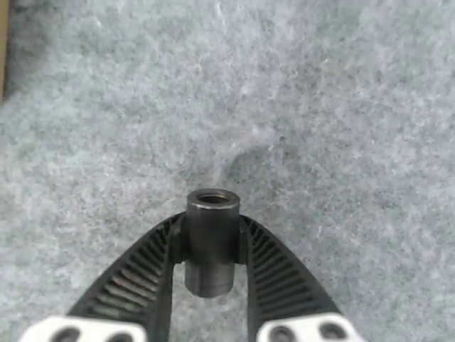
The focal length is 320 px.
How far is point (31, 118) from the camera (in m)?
0.13
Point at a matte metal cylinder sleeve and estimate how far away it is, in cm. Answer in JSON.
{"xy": [212, 219], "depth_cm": 10.7}
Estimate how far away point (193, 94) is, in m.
0.13
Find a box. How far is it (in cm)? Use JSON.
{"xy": [2, 48], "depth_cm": 11.9}
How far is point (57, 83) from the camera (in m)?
0.13
